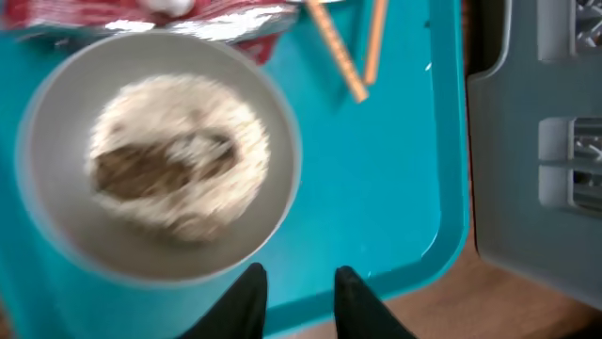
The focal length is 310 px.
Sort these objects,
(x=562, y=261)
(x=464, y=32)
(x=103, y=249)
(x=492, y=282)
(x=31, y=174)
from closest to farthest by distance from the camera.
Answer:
1. (x=31, y=174)
2. (x=103, y=249)
3. (x=562, y=261)
4. (x=464, y=32)
5. (x=492, y=282)

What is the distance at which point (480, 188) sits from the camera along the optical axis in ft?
0.824

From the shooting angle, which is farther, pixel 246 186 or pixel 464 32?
pixel 464 32

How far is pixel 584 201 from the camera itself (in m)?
0.187

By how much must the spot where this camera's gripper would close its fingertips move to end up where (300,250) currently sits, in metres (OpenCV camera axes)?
(0.000, 0.024, 0.123)

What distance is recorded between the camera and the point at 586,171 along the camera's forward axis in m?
0.184

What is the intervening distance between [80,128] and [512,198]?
0.930ft

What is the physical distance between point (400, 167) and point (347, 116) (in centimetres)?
5.8

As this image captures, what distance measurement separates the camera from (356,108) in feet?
0.702

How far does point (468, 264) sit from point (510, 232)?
49mm

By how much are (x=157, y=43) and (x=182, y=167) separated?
6.2 cm

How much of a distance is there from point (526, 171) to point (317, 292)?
0.173 metres

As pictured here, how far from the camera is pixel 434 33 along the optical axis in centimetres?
21.9

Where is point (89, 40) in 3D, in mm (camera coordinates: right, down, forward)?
(-103, -63, 147)

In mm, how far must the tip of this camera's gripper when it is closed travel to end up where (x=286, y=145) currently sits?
94

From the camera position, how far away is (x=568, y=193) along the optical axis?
194 mm

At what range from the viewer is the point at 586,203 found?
0.614 feet

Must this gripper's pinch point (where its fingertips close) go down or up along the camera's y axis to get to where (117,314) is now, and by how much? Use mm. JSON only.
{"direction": "down", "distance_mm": 57}

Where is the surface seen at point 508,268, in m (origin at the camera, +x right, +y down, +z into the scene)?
(0.171, 0.081, 0.250)

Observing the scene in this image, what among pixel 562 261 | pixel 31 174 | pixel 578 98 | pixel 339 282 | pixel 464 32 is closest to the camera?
pixel 339 282

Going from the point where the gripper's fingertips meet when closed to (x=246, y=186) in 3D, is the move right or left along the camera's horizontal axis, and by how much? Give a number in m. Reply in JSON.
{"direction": "left", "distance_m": 0.032}

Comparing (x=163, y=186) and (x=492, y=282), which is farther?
(x=492, y=282)

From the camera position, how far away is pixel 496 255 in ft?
0.832

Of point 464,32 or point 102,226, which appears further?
point 464,32

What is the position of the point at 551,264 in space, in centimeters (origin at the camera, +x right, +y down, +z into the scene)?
(17.7, 6.7, 21.5)

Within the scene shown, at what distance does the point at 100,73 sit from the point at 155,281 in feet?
0.339

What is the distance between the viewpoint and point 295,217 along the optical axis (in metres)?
0.213
